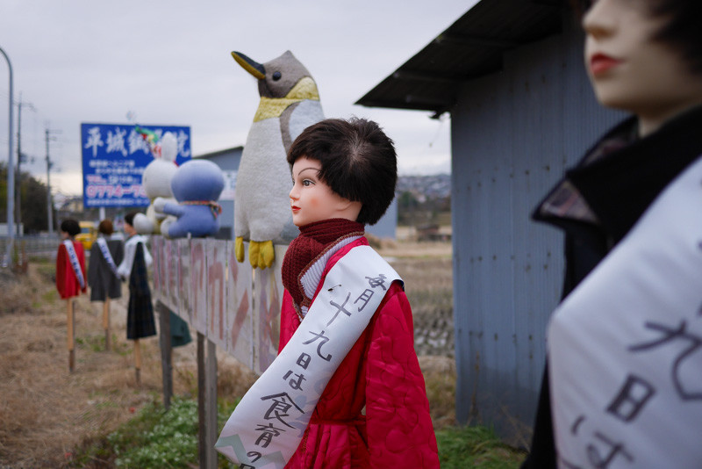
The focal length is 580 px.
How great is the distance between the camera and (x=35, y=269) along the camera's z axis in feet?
62.8

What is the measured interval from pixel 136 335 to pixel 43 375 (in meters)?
1.68

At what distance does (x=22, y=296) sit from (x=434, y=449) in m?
12.6

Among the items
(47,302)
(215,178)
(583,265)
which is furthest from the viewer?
(47,302)

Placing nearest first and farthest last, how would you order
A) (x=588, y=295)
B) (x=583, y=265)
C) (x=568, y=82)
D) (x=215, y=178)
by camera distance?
(x=588, y=295) → (x=583, y=265) → (x=568, y=82) → (x=215, y=178)

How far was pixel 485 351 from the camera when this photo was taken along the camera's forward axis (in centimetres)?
433

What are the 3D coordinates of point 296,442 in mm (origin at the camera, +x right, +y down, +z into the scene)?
(-161, 607, 1703)

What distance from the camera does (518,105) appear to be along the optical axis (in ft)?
13.0

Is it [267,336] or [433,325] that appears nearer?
[267,336]

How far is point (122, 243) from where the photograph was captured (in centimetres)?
841

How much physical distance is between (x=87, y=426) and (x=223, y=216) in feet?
64.4

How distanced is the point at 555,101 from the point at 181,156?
41.7 feet

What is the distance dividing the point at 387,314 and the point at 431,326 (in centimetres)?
834

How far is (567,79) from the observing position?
140 inches

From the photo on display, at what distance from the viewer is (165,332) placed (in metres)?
5.77

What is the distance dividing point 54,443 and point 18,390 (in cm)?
182

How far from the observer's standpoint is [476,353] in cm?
443

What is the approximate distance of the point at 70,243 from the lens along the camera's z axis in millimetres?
7680

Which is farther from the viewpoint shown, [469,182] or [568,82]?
[469,182]

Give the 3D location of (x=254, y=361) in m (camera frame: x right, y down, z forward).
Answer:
(-0.45, 0.59, 2.70)

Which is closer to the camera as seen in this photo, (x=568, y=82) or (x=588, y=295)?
(x=588, y=295)

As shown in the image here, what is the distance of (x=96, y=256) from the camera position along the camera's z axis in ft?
26.9

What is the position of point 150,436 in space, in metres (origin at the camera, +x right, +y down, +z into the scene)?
(-1.68, 1.69, 4.88)
